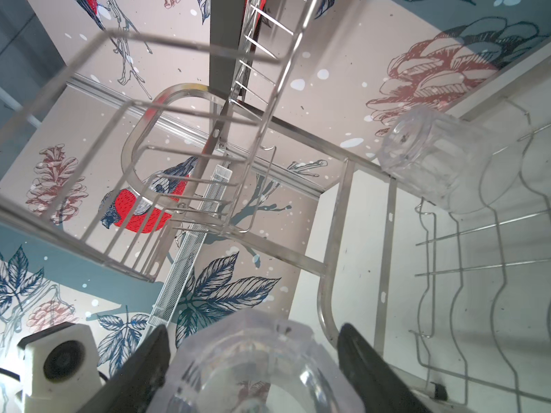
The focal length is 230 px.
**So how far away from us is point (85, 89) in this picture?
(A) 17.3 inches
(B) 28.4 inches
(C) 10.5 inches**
(B) 28.4 inches

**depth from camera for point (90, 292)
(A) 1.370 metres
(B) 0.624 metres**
(B) 0.624 metres

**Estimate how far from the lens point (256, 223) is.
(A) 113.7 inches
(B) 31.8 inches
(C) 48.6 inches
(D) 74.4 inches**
(B) 31.8 inches

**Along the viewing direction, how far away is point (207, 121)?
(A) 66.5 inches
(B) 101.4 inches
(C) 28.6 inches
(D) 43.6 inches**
(C) 28.6 inches

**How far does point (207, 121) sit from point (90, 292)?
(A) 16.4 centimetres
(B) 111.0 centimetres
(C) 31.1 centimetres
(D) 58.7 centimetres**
(D) 58.7 centimetres

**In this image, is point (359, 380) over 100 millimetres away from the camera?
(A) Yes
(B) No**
(B) No

